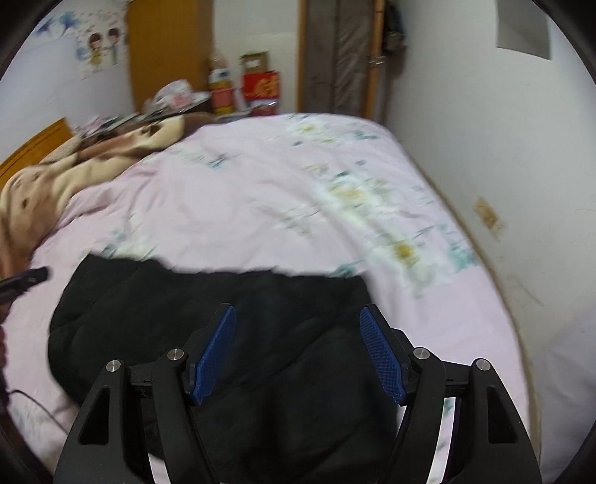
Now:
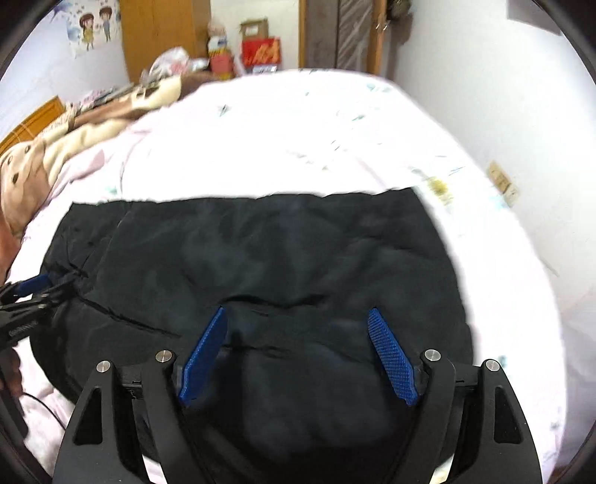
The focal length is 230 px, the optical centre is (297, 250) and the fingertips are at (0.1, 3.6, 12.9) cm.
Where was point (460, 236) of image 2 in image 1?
[418, 297]
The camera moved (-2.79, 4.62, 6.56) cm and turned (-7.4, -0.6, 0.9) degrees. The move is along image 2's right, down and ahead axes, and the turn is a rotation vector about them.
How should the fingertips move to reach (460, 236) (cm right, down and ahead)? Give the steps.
Same point in image 1: (418, 297)
Lens distortion: too large to triangulate
Estimated depth ≈ 24.1 cm
Right of the camera ≈ 21.2 cm
Down from the camera ≈ -1.8 cm
From the fingertips = (right, down, depth) − fingertips = (21.2, -1.8, 24.1) − (0.1, 3.6, 12.9) = (21.1, -5.4, 11.2) cm
Between the fingers? no
